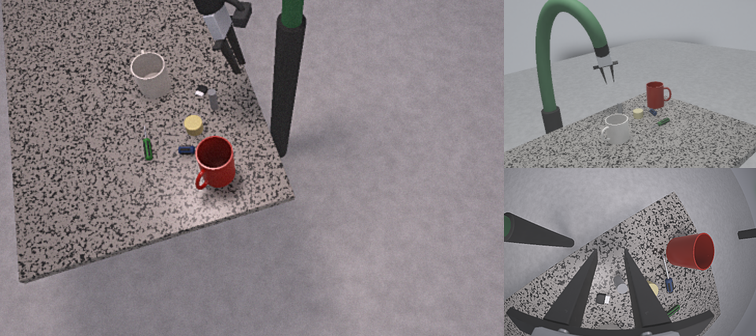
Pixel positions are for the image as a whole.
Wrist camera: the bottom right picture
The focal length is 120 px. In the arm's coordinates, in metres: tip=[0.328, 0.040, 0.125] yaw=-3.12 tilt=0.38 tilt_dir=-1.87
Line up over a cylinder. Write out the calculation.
Cylinder: pixel (620, 284)
Where the gripper would land: (605, 252)
Gap right in the picture ≈ 0.026 m
Gap up in the picture ≈ -0.064 m
Picture right, in the arm's axes = (cos(yaw), sin(yaw)) = (cos(-3.12), sin(-3.12)) = (-1.000, -0.022)
Picture up, in the arm's axes = (-sin(yaw), cos(yaw)) = (0.022, -1.000)
Move = gap right × picture right + gap up × picture up = 0.026 × (-1.000, -0.022) + (-0.064) × (0.022, -1.000) = (-0.027, 0.063) m
New position = tip + move = (0.328, 0.040) + (-0.027, 0.063) = (0.301, 0.103) m
Length of the move = √((-0.027)² + 0.063²) = 0.069 m
Lined up to begin with (within 0.02 m)? 0.069 ≥ 0.02, so no
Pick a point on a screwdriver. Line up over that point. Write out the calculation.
Screwdriver: pixel (668, 279)
Where the gripper would land: (605, 252)
Gap right in the picture ≈ 0.168 m
Gap up in the picture ≈ -0.081 m
Picture right, in the arm's axes = (cos(yaw), sin(yaw)) = (cos(-3.12), sin(-3.12)) = (-1.000, -0.022)
Picture up, in the arm's axes = (-sin(yaw), cos(yaw)) = (0.022, -1.000)
Move = gap right × picture right + gap up × picture up = 0.168 × (-1.000, -0.022) + (-0.081) × (0.022, -1.000) = (-0.170, 0.077) m
New position = tip + move = (0.328, 0.040) + (-0.170, 0.077) = (0.158, 0.117) m
Length of the move = √((-0.170)² + 0.077²) = 0.187 m
Lined up to begin with (within 0.02 m)? 0.187 ≥ 0.02, so no
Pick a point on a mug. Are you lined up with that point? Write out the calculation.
Mug: pixel (685, 249)
Where the gripper would land: (605, 252)
Gap right in the picture ≈ 0.171 m
Gap up in the picture ≈ 0.001 m
Picture right, in the arm's axes = (cos(yaw), sin(yaw)) = (cos(-3.12), sin(-3.12)) = (-1.000, -0.022)
Picture up, in the arm's axes = (-sin(yaw), cos(yaw)) = (0.022, -1.000)
Move = gap right × picture right + gap up × picture up = 0.171 × (-1.000, -0.022) + 0.001 × (0.022, -1.000) = (-0.171, -0.005) m
New position = tip + move = (0.328, 0.040) + (-0.171, -0.005) = (0.157, 0.035) m
Length of the move = √((-0.171)² + (-0.005)²) = 0.171 m
Lined up (within 0.02 m)? 0.171 ≥ 0.02, so no
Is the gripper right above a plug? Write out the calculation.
Plug: pixel (602, 298)
Where the gripper would land: (605, 252)
Gap right in the picture ≈ -0.010 m
Gap up in the picture ≈ -0.119 m
Picture right, in the arm's axes = (cos(yaw), sin(yaw)) = (cos(-3.12), sin(-3.12)) = (-1.000, -0.022)
Picture up, in the arm's axes = (-sin(yaw), cos(yaw)) = (0.022, -1.000)
Move = gap right × picture right + gap up × picture up = -0.010 × (-1.000, -0.022) + (-0.119) × (0.022, -1.000) = (0.007, 0.119) m
New position = tip + move = (0.328, 0.040) + (0.007, 0.119) = (0.335, 0.159) m
Length of the move = √(0.007² + 0.119²) = 0.119 m
Lined up (within 0.02 m)? 0.119 ≥ 0.02, so no
